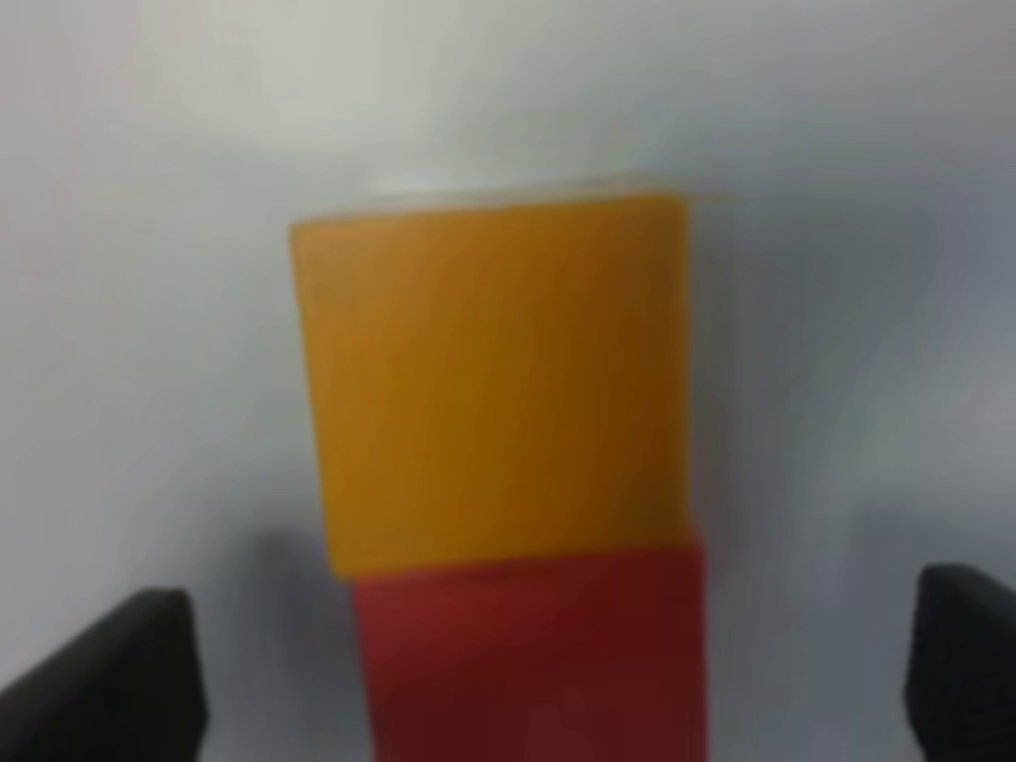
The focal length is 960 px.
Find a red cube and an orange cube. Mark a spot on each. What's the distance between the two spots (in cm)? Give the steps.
Red cube: at (534, 651), depth ≈ 11.6 cm
Orange cube: at (500, 381), depth ≈ 10.5 cm
Offset across the image ≈ 3.2 cm
Depth offset = 11.6 − 10.5 = 1.1 cm
Distance = √(offset across the image² + depth offset²) = √(3.2² + 1.1²) = 3.4 cm
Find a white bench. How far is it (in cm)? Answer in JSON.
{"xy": [143, 240], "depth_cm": 13.5}
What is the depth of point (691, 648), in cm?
11.8
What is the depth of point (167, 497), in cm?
14.5
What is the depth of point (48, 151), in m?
0.131
